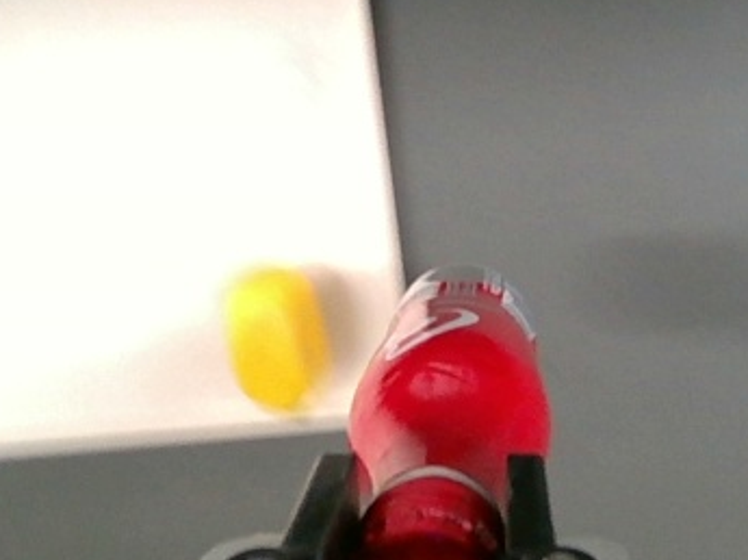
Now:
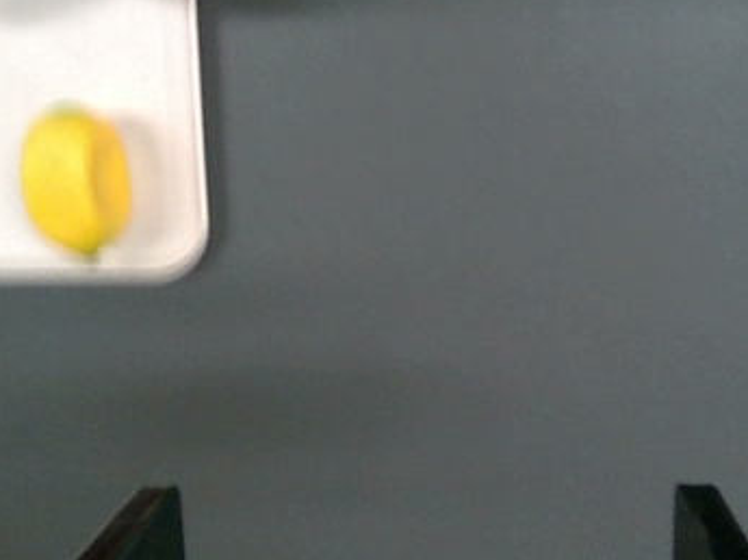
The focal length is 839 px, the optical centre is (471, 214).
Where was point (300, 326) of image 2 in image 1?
hidden
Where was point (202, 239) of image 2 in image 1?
hidden
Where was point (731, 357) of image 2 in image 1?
out of view
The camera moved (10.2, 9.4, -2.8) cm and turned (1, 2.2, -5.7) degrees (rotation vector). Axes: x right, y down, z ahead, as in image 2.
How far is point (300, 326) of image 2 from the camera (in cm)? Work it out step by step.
Same point in image 1: hidden, so can't triangulate
Estimated depth ~ 49.9 cm
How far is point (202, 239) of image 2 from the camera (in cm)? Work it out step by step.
Same point in image 1: hidden, so can't triangulate
Estimated depth ~ 48.9 cm
